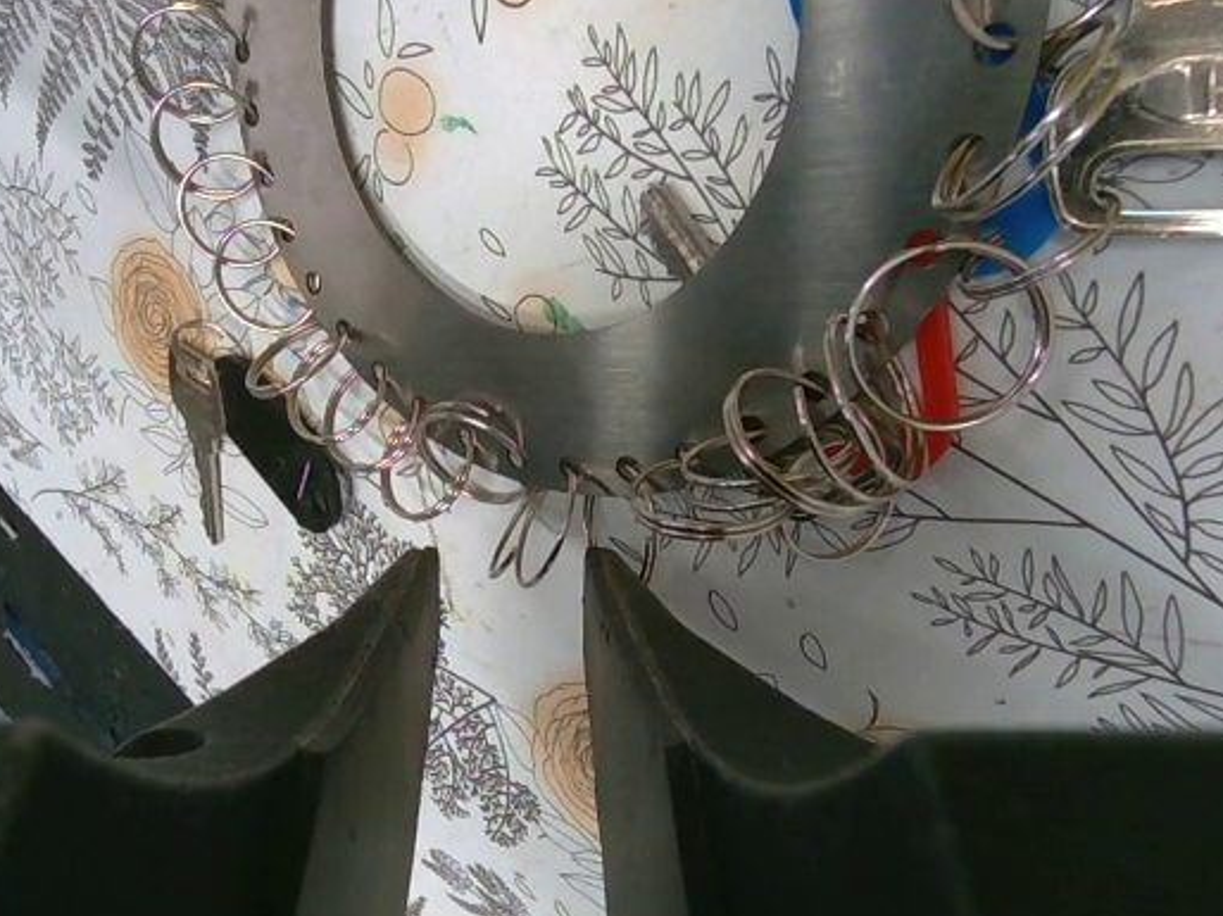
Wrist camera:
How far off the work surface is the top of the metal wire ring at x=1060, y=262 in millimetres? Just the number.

16

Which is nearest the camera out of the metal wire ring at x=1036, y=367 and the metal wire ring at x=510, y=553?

metal wire ring at x=1036, y=367

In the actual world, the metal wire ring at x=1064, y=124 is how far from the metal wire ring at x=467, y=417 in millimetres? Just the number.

97

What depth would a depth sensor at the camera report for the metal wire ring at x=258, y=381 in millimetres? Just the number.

207

